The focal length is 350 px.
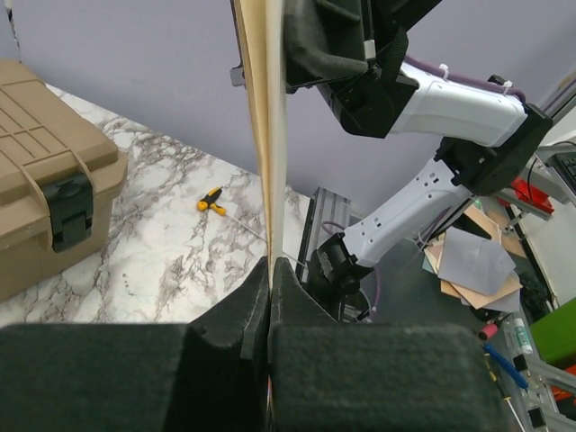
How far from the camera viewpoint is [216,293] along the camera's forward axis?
0.603m

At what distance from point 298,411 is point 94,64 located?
0.932m

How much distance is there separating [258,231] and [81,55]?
55.1 cm

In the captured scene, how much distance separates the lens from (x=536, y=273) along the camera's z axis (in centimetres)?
254.2

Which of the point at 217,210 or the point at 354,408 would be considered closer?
the point at 354,408

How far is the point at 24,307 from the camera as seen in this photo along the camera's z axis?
0.477 meters

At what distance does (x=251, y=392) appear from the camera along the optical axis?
0.065 meters

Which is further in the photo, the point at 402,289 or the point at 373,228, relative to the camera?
the point at 402,289

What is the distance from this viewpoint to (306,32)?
6.45 inches

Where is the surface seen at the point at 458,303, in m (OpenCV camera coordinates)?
(0.390, 0.194, 0.815)

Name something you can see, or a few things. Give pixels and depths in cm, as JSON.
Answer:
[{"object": "toolbox", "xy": [36, 135], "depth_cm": 39.7}]

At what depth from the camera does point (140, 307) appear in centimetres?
53.8

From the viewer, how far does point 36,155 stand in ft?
1.244

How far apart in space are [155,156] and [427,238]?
0.673m

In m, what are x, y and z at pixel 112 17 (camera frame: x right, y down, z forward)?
(-0.356, -0.406, 0.697)

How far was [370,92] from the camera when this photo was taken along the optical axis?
0.928 ft

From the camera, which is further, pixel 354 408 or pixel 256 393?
pixel 256 393

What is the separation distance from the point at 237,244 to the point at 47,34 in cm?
61.3
